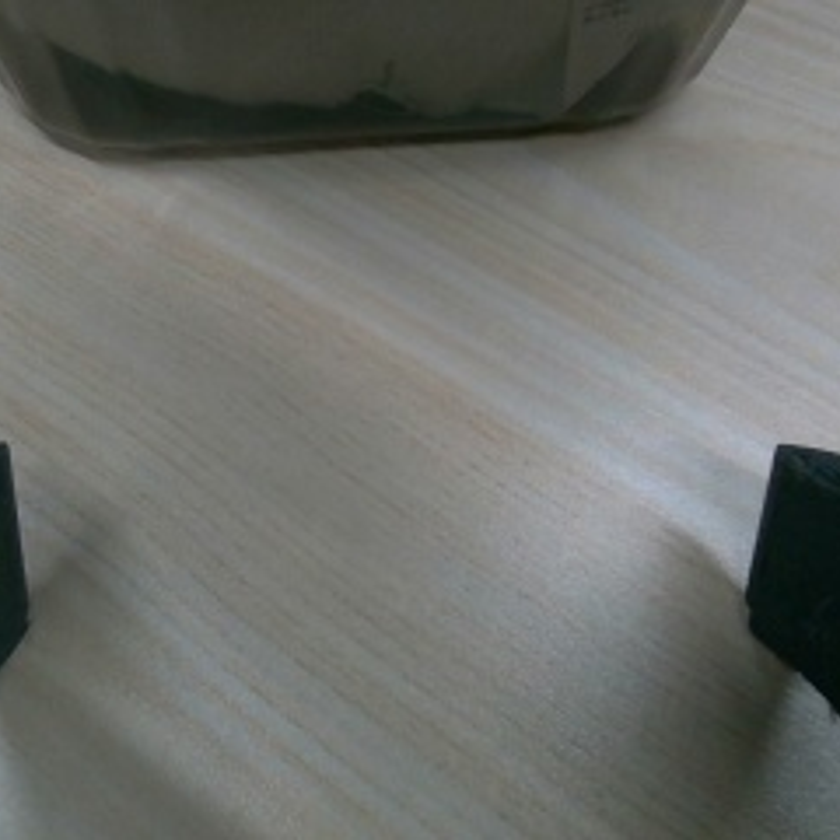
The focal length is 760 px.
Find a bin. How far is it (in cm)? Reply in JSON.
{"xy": [330, 68], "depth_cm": 11.4}
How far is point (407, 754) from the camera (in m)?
0.089
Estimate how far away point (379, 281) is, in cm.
12.0
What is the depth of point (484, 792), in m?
0.087
